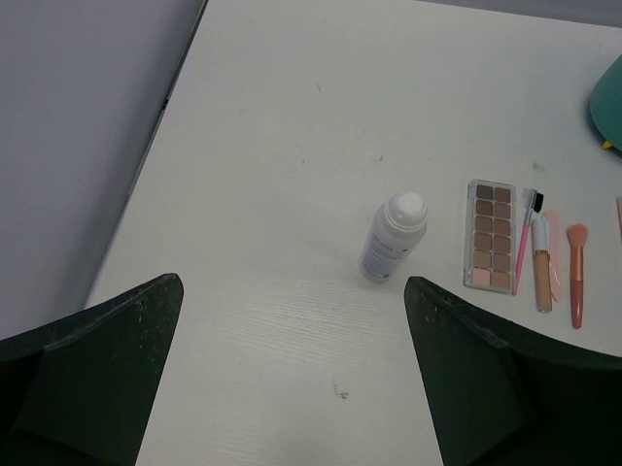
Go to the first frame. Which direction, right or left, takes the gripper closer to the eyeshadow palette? right
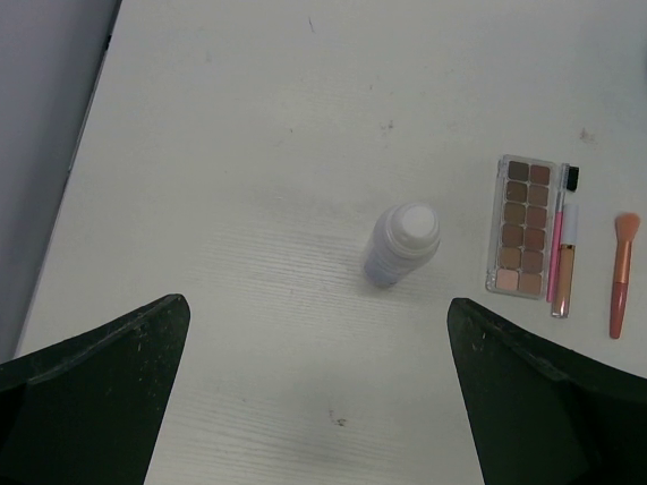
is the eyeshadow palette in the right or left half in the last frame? right
